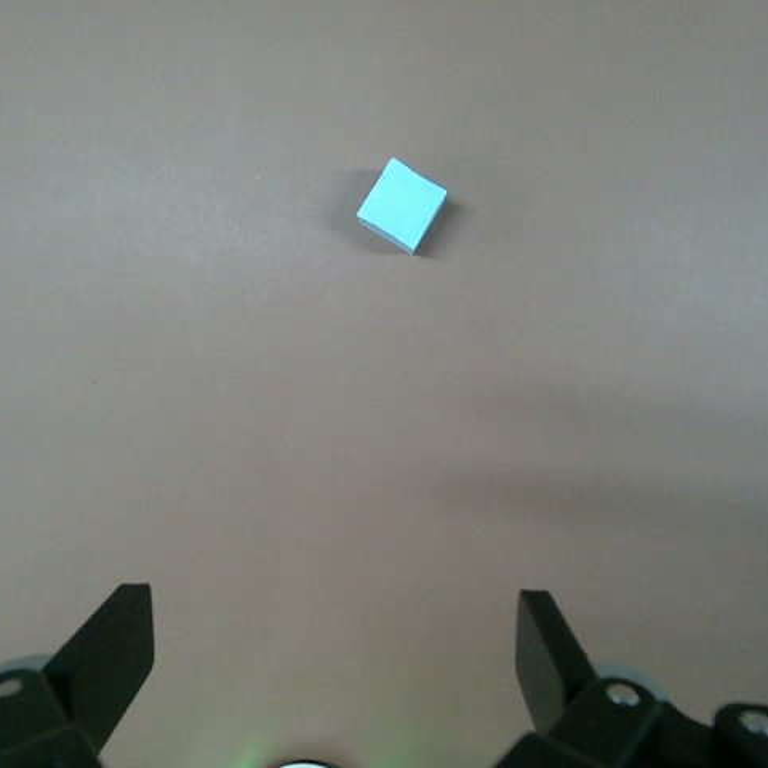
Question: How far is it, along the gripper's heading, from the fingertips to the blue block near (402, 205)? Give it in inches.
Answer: 15.9 inches

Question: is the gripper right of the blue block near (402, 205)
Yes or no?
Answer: No

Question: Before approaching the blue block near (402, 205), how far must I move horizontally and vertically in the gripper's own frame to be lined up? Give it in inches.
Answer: 1.3 inches to the right / 7.6 inches up

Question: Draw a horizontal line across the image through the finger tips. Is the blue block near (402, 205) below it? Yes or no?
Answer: No

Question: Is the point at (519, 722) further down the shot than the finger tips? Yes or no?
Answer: Yes

